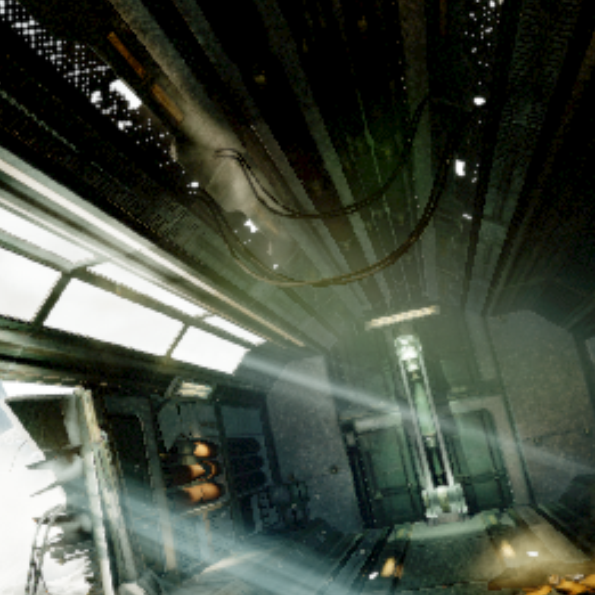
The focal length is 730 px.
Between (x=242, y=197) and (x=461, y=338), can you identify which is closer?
(x=242, y=197)

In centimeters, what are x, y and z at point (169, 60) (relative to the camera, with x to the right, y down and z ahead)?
(-91, -166, 508)

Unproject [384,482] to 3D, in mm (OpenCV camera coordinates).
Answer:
(1859, 4124, 16528)

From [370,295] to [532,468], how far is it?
17.9 ft

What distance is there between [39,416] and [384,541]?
26.6 feet

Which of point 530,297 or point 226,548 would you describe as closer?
point 226,548

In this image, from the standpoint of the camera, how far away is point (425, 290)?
17.0m

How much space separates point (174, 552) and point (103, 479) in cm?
214

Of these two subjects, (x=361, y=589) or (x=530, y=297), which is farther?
(x=530, y=297)

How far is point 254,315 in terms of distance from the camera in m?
11.1

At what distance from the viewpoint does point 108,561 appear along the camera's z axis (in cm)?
826

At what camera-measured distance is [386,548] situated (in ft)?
42.6

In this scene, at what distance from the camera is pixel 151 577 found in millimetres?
8430

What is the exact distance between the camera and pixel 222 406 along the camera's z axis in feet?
46.7

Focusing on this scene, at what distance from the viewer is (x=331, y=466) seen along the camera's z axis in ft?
55.0

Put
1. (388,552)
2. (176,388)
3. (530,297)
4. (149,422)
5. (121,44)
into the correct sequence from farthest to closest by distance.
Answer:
1. (530,297)
2. (388,552)
3. (176,388)
4. (149,422)
5. (121,44)

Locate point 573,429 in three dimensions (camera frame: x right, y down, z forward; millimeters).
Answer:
(5682, 2780, 16011)

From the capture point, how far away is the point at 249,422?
52.6ft

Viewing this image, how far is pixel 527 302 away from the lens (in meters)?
15.6

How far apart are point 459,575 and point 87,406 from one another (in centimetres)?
531

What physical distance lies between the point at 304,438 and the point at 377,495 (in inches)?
80.2

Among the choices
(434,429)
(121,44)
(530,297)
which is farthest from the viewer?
(434,429)

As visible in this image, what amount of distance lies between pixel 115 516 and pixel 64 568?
1194cm
